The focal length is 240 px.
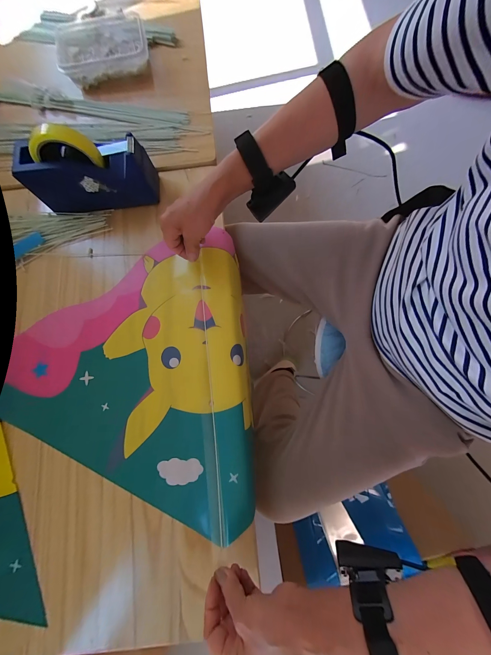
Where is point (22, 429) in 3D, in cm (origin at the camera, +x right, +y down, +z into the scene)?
(-36.4, 16.7, 38.9)

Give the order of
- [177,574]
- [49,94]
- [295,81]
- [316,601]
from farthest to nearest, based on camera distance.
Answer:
[295,81]
[49,94]
[177,574]
[316,601]

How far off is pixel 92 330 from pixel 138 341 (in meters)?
0.086

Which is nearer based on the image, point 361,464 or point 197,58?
point 361,464

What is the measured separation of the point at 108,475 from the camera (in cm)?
37.1

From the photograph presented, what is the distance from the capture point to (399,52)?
20.8 centimetres

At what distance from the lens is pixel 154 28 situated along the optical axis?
0.514 metres

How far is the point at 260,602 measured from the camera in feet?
0.855

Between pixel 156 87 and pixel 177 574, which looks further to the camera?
pixel 156 87

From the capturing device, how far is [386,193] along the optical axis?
1.060 meters

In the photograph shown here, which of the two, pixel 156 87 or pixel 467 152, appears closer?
pixel 156 87

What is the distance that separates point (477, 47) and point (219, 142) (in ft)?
3.843

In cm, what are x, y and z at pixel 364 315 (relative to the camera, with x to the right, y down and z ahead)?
(19.9, -2.1, 39.5)

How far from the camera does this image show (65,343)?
1.370 ft

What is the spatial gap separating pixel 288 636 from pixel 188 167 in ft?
2.260

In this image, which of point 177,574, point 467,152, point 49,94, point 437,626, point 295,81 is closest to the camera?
point 437,626

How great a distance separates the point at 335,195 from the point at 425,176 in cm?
43.3

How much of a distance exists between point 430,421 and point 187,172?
1.974ft

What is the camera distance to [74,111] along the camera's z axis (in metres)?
0.504

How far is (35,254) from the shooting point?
0.437m

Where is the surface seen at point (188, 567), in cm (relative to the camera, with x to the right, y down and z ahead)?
(-8.5, 36.0, 35.7)

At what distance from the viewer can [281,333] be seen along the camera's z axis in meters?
0.920

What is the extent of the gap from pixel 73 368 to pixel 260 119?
52.82 inches
